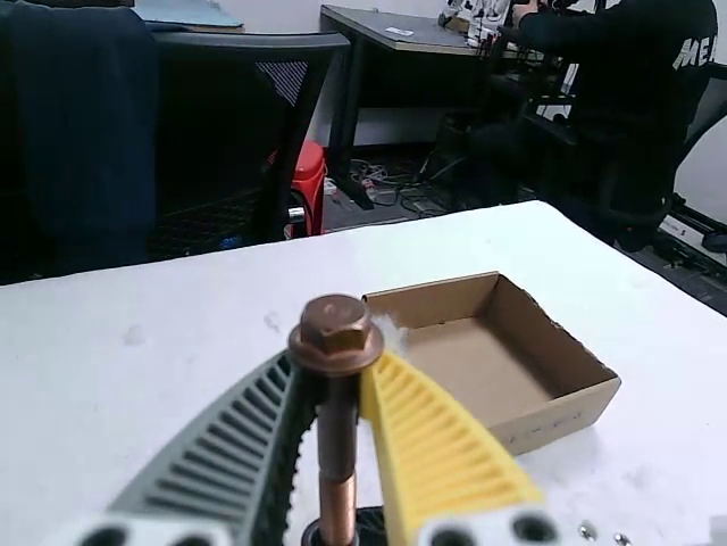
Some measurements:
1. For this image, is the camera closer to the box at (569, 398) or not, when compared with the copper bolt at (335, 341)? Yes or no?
no
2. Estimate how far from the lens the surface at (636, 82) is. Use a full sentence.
The surface at (636, 82) appears at a camera distance of 161.2 cm.
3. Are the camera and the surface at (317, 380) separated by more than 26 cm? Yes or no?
no
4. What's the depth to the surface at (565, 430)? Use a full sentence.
The depth of the surface at (565, 430) is 42.2 cm.
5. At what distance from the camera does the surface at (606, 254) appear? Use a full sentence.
From the viewpoint of this photo, the surface at (606, 254) is 73.9 cm away.
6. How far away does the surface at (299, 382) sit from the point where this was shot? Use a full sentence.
From the lens, the surface at (299, 382) is about 11.1 cm away.
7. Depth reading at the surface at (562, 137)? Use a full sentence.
The range from the camera to the surface at (562, 137) is 178.4 cm.
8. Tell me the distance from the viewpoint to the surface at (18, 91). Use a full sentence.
The camera sees the surface at (18, 91) at a depth of 48.3 cm.
